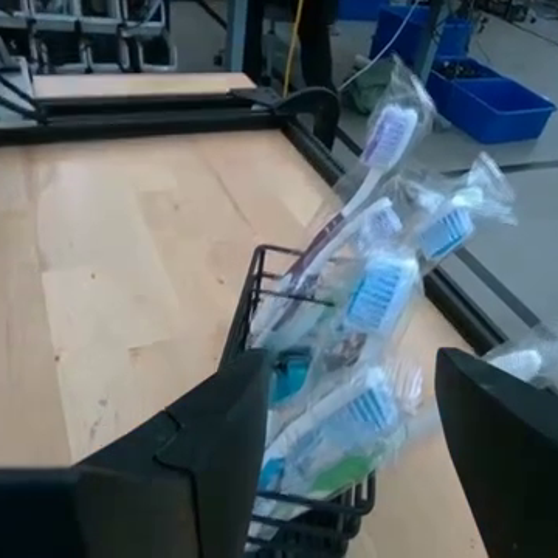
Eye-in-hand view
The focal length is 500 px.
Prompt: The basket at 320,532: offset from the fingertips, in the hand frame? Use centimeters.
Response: 0.4 to the left; 11.5 down; 6.1 forward

